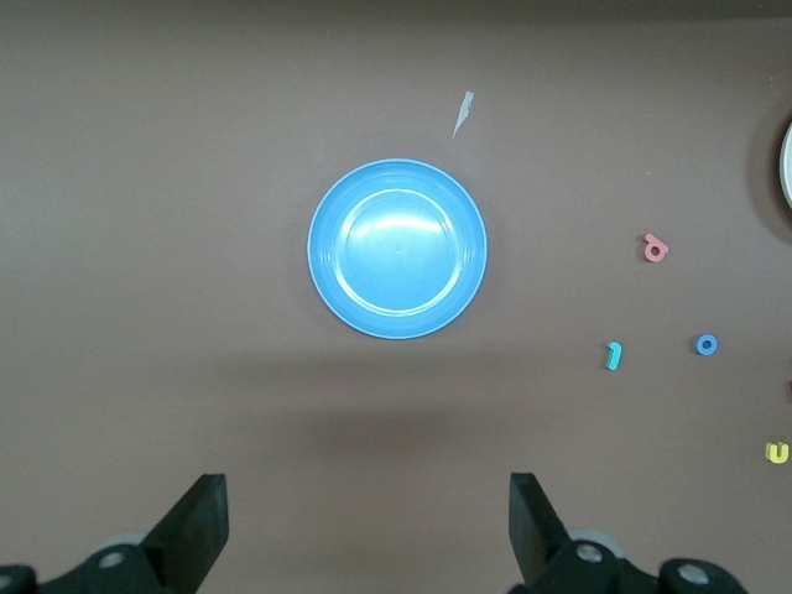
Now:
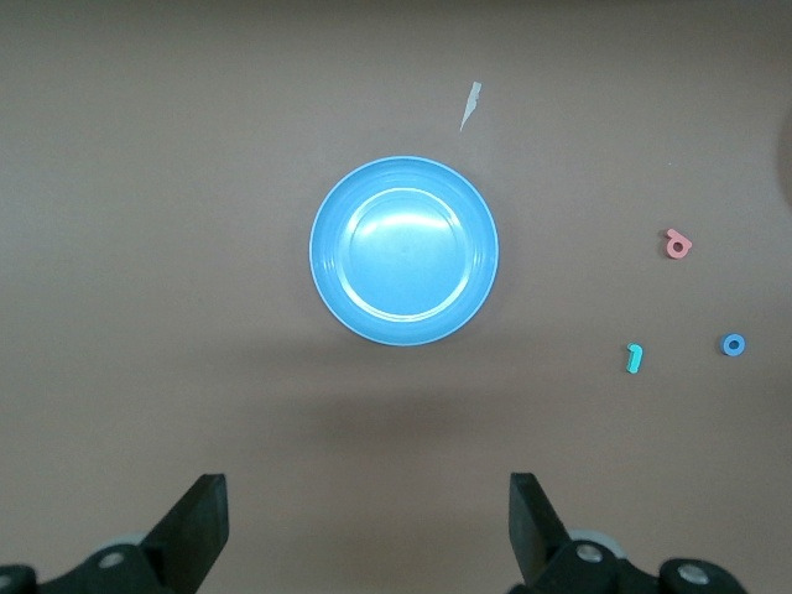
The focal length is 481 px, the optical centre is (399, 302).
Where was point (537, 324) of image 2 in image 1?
[523, 321]
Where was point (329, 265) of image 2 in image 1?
[326, 261]
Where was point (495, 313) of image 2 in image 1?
[483, 310]
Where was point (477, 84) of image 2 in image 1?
[469, 94]
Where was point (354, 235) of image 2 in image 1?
[350, 233]
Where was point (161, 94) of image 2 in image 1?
[169, 94]
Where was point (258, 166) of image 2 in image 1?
[260, 165]
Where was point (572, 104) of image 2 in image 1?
[558, 115]
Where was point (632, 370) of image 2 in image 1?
[612, 367]
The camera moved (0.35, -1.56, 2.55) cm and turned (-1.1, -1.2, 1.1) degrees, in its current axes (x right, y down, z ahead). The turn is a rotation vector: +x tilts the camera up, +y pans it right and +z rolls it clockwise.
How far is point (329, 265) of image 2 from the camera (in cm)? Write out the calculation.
Match in image 1: (326, 261)
Lens distortion: small
Corrected for the turn = (326, 261) rotated by (1.1, 1.2, -1.1) degrees = (335, 253)
Disparity in y = 253 - 265 = -12 px
Pixels from centre = 253 - 302 = -49 px
Depth = (focal length * move down - pixels from centre * move ahead) / disparity = (481 * (-1.56) - (-49) * 2.55) / (-12) = (-750.36 - (-124.95)) / (-12) = -625.41 / (-12) = 52.1 cm
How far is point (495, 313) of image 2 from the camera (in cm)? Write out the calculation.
Match in image 1: (483, 310)
Lens distortion: small
Corrected for the turn = (483, 310) rotated by (1.1, 1.2, -1.1) degrees = (493, 299)
Disparity in y = 299 - 313 = -14 px
Pixels from centre = 299 - 302 = -3 px
Depth = (focal length * move down - pixels from centre * move ahead) / disparity = (481 * (-1.56) - (-3) * 2.55) / (-14) = (-750.36 - (-7.65)) / (-14) = -742.71 / (-14) = 53.1 cm
